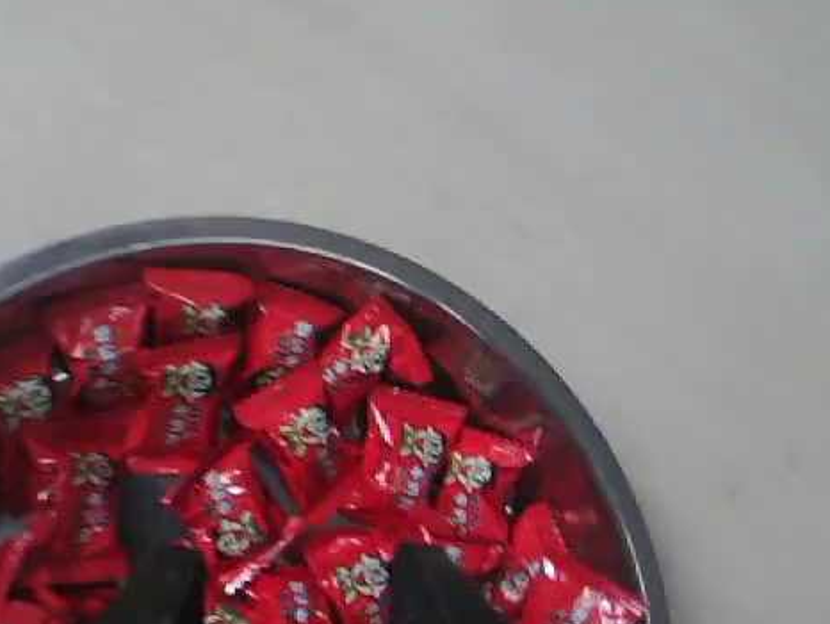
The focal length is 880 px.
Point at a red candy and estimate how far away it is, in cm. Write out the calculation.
Position in the image: (195, 302)
Edge pixels: (154, 304), (244, 304)
Size in pixels = 244 - 154 = 90 px
Physical size ≈ 2.5 cm
Depth = focal length × physical size / size in pixels = 880 × 2.5 / 90 = 24.4 cm
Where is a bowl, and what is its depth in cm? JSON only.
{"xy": [492, 369], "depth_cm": 25.0}
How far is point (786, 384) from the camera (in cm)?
31.0
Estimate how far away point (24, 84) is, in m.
0.272
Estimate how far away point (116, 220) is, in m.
0.270
